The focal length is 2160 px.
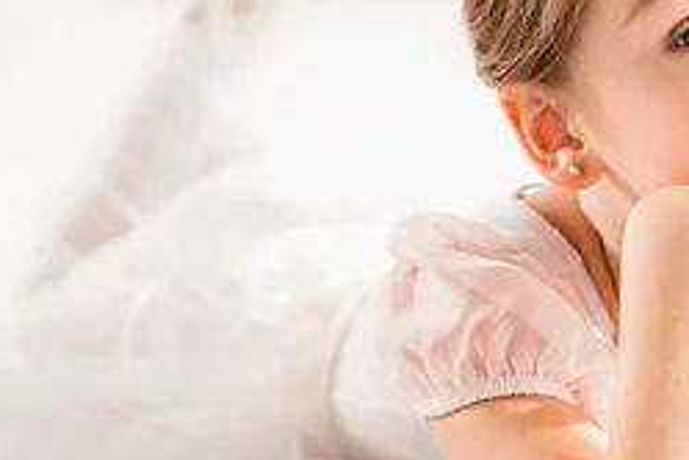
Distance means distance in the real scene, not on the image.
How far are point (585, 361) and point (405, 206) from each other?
80 centimetres

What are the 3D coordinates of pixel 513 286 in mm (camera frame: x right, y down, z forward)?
(93, 31, 1187)

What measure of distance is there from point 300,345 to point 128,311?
0.66ft

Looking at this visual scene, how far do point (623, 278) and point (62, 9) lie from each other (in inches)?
89.2

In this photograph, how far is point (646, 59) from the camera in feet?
3.56

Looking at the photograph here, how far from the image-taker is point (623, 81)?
1.10 meters

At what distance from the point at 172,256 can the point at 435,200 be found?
0.30 meters

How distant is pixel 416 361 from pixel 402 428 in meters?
0.28

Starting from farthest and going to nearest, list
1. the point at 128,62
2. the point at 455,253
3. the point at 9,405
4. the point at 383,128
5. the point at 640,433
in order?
the point at 128,62
the point at 383,128
the point at 9,405
the point at 455,253
the point at 640,433

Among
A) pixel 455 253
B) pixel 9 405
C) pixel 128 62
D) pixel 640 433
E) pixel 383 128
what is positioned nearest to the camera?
pixel 640 433

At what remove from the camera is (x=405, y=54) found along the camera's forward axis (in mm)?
2830

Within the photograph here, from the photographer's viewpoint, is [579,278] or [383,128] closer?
[579,278]

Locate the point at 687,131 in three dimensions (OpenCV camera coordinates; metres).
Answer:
(0.17, -0.05, 1.07)

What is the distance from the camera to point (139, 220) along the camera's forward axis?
199cm

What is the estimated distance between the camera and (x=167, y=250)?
6.07ft

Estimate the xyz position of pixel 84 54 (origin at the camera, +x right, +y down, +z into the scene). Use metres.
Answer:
(-0.35, -0.24, 2.96)

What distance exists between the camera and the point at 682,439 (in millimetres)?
1007

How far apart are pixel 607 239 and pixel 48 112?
159 centimetres

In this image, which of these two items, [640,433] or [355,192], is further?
[355,192]

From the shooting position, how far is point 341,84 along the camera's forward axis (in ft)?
8.60

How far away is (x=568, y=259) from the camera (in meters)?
1.27

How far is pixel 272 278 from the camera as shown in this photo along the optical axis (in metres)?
1.77

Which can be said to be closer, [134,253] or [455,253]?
[455,253]
